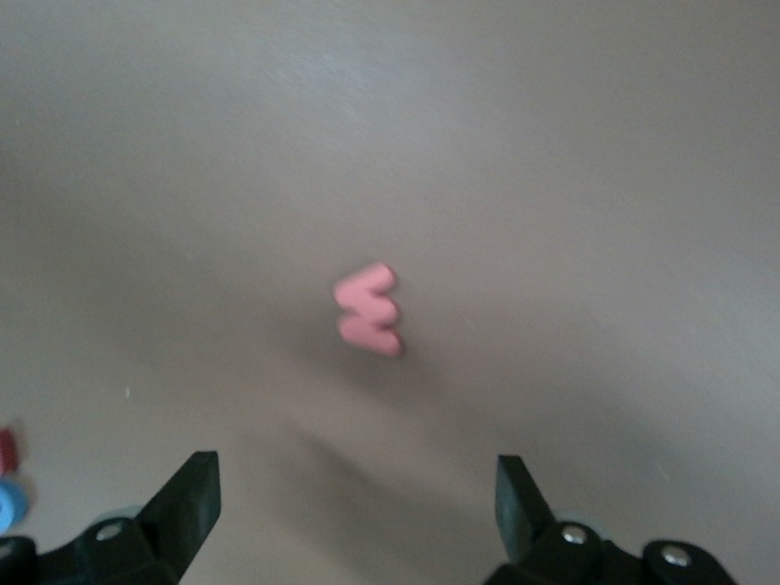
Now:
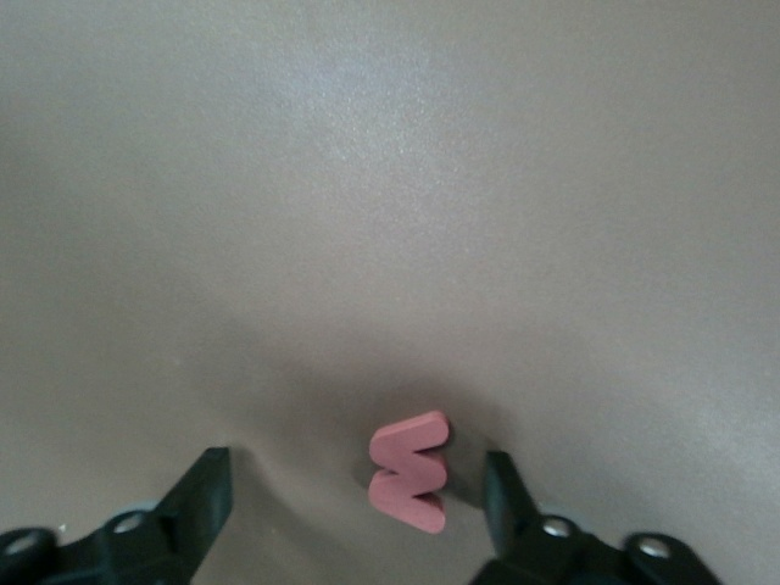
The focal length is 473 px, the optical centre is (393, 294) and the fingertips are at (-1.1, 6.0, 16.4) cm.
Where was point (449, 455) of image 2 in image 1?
[398, 297]
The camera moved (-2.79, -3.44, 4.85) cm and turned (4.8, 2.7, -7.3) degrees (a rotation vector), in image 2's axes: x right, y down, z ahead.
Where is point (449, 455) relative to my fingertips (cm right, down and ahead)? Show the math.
Same point in image 1: (398, 297)
Lens distortion: small
Without the rotation = (398, 297) rotated by (-4.8, -2.7, 7.3) degrees = (373, 336)
Shift in y = 336 - 455 = -119 px
Pixels from centre = 336 - 294 = 42 px
Depth = (focal length * move down - pixels from centre * move ahead) / shift = (473 * (-3.44) - 42 * 4.85) / (-119) = (-1627.12 - 203.7) / (-119) = -1830.82 / (-119) = 15.4 cm
Right of the camera = (x - centre x) * depth / focal length = (449 - 393) * 15.4 / 473 = 1.8 cm
Down from the camera = (y - centre y) * depth / focal length = (455 - 294) * 15.4 / 473 = 5.2 cm
From the fingertips = (right, down, depth) - fingertips = (1.8, 5.2, 15.4) - (-1.1, 6.0, 16.4) = (2.9, -0.8, -1.0) cm
Would the fingertips close on that exact spot? maybe
